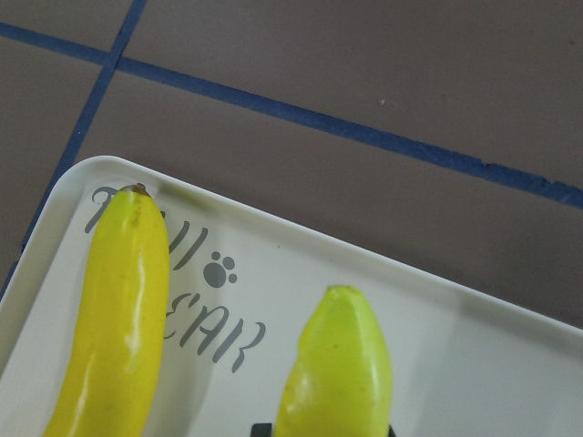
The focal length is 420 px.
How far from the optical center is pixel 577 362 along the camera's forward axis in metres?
0.194

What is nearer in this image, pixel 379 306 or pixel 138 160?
pixel 379 306

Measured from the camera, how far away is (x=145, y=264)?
0.210 m

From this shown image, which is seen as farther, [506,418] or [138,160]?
[138,160]

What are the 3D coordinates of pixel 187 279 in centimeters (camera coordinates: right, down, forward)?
(-5.9, 3.3, 23.7)

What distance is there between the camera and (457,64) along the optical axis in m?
0.234

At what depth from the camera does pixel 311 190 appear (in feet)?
0.774

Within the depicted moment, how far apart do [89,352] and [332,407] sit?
0.427 ft

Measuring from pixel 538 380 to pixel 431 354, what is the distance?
49 millimetres

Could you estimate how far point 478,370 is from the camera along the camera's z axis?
0.202 m

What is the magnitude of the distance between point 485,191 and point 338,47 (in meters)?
0.117

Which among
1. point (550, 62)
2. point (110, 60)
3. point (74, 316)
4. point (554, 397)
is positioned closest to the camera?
point (554, 397)

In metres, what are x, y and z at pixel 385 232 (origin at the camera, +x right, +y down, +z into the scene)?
(0.050, 0.006, 0.224)

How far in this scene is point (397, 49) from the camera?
242 millimetres

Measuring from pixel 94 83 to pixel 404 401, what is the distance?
26.6 cm

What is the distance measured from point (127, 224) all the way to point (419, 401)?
0.550 ft

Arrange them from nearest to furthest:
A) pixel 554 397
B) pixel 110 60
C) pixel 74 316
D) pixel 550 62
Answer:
pixel 554 397 → pixel 550 62 → pixel 74 316 → pixel 110 60

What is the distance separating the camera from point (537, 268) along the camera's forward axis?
0.207 m

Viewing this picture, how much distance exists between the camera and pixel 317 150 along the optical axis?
0.787 ft

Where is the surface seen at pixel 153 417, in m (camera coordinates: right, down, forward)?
(-0.074, 0.105, 0.226)

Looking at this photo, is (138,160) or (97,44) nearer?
(138,160)

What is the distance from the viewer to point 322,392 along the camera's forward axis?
0.128m

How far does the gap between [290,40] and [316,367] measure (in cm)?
19.9
